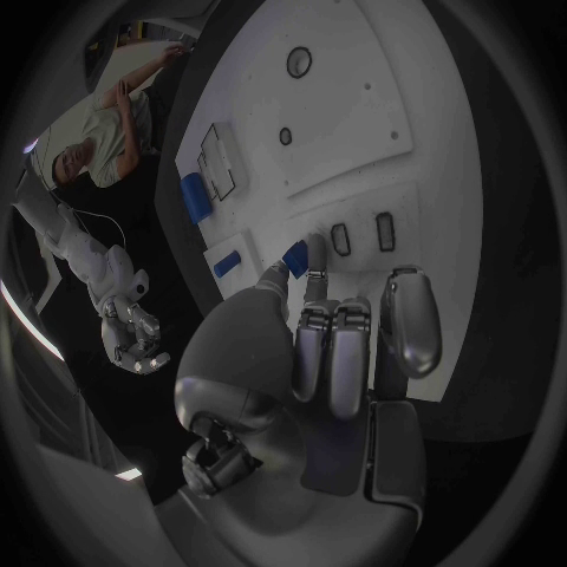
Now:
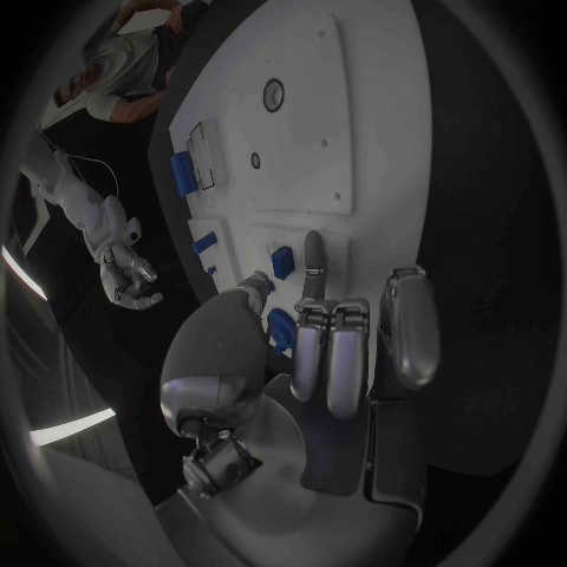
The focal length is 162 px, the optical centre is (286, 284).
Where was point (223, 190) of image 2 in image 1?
[244, 198]
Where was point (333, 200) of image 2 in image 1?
[390, 141]
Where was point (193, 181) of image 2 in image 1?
[206, 201]
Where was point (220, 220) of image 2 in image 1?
[243, 232]
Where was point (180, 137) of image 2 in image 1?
[188, 162]
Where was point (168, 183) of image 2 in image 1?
[178, 223]
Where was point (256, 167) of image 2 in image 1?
[287, 143]
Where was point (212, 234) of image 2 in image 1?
[233, 253]
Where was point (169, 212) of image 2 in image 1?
[182, 255]
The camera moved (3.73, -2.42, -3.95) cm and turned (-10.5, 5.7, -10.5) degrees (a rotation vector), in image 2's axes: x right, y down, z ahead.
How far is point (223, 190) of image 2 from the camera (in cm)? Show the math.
Same point in image 1: (244, 198)
Lens distortion: too large to triangulate
Depth by eye ≈ 20.1 cm
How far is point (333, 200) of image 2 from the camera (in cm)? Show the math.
Same point in image 1: (390, 141)
Lens distortion: too large to triangulate
Depth by eye ≈ 10.7 cm
